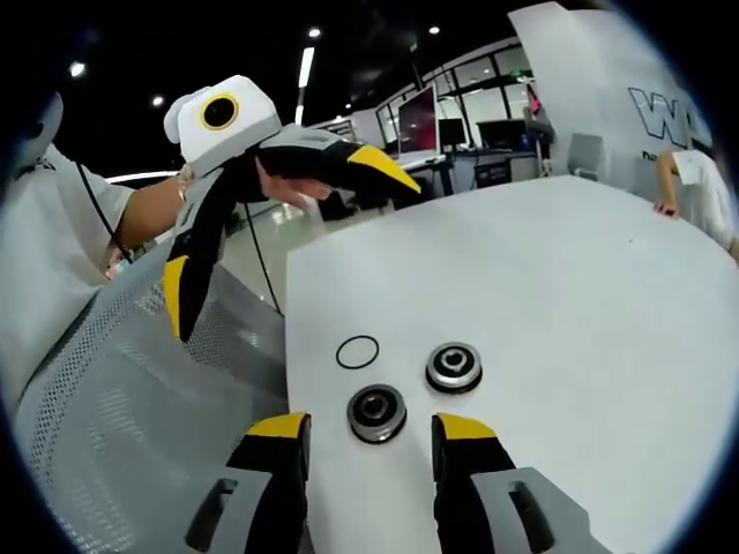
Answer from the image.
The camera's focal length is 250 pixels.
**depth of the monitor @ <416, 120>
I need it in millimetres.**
643

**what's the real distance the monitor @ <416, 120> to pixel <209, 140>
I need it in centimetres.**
75.1

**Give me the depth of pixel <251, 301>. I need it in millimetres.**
307

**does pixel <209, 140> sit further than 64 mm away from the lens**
yep

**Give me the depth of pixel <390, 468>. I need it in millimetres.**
131

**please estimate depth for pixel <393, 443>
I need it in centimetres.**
14.6

